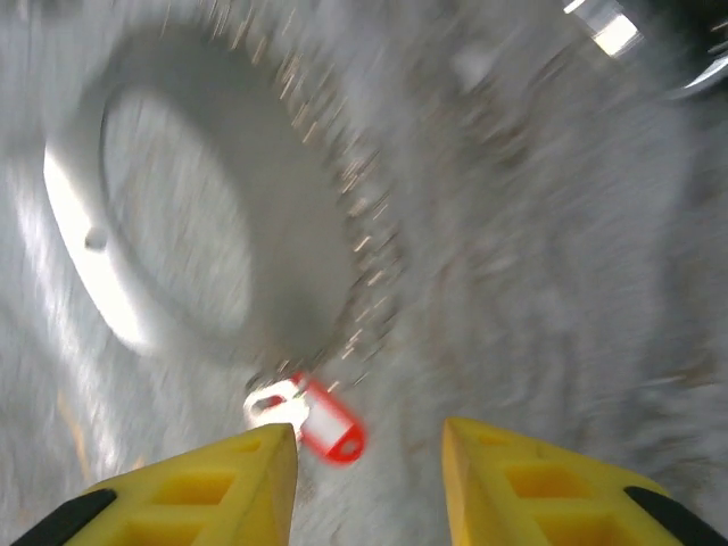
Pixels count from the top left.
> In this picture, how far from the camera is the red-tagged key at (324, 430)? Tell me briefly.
Approximately 0.194 metres.
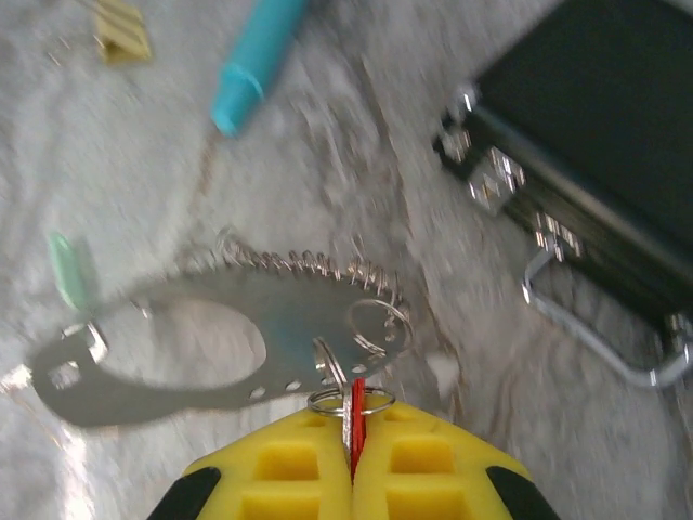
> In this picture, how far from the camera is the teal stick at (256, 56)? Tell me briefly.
Approximately 0.290 metres.
